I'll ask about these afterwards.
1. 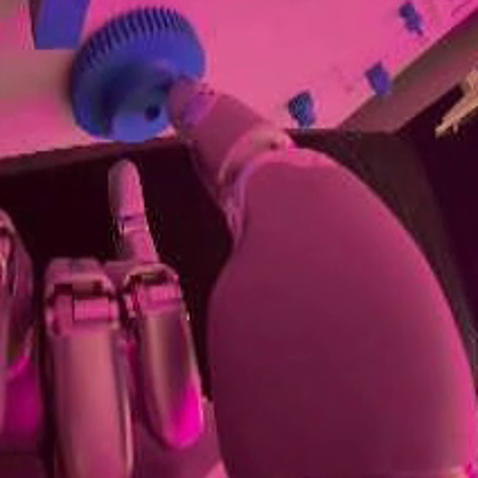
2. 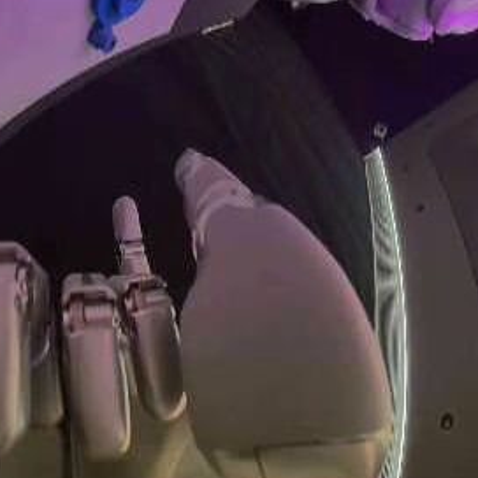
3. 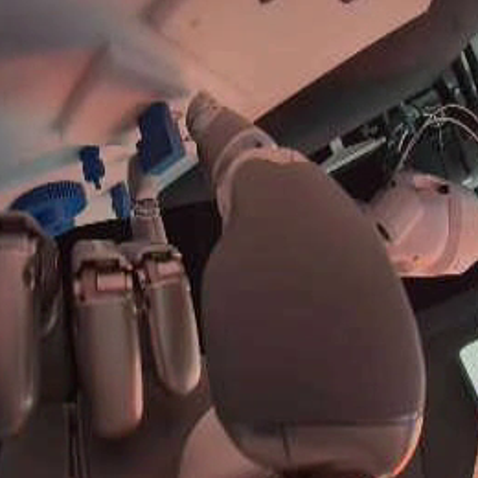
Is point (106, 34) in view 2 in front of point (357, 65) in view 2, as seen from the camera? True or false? true
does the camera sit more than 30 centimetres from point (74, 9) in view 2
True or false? false
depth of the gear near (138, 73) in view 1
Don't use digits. ten centimetres
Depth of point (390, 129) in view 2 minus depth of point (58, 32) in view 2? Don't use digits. two hundred twelve centimetres
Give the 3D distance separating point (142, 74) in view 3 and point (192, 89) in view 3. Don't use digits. four centimetres
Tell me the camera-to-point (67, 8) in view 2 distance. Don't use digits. eleven centimetres
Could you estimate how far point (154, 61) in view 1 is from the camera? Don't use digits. eleven centimetres
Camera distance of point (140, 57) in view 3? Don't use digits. eight centimetres
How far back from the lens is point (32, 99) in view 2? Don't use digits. thirteen centimetres
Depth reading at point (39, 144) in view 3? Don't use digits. ten centimetres
